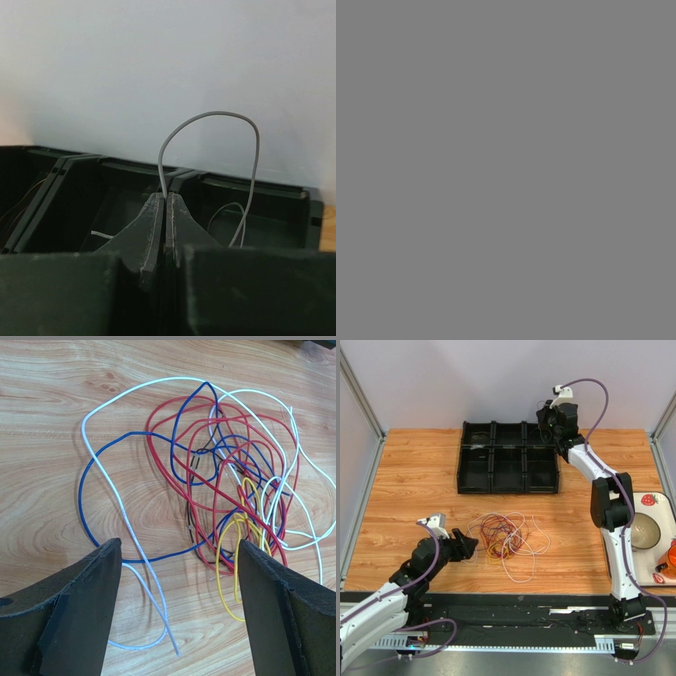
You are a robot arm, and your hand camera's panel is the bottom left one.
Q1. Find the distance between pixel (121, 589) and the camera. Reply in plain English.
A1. Approximately 0.198 metres.

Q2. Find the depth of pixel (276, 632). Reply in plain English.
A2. About 0.087 metres.

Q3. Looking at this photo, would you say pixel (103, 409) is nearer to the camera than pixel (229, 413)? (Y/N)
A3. Y

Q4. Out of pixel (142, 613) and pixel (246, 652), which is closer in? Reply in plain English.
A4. pixel (142, 613)

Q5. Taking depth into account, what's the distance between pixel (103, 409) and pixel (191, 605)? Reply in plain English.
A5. 0.155 metres or so.

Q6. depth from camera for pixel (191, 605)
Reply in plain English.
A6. Depth: 0.220 metres.

